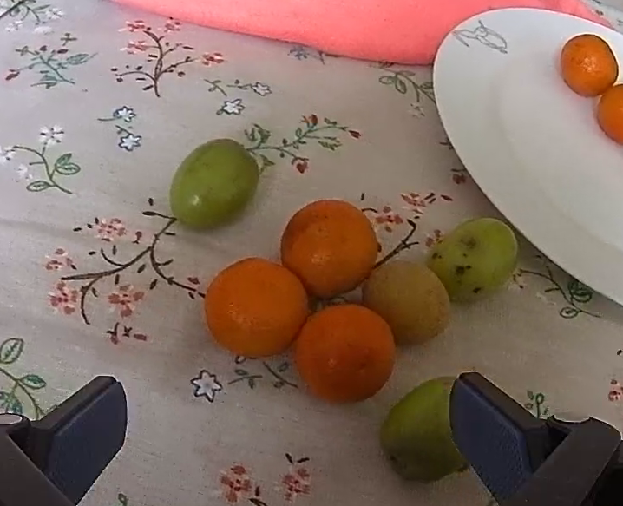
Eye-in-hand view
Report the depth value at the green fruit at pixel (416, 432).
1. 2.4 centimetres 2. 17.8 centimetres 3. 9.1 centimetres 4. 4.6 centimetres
2
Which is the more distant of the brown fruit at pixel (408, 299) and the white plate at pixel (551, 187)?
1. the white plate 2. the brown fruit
1
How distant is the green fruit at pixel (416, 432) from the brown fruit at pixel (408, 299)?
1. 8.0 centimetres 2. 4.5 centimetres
2
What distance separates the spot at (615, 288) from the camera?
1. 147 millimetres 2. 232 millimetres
2
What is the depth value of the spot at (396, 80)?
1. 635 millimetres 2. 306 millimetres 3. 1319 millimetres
2
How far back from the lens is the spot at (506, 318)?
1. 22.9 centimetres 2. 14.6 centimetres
1
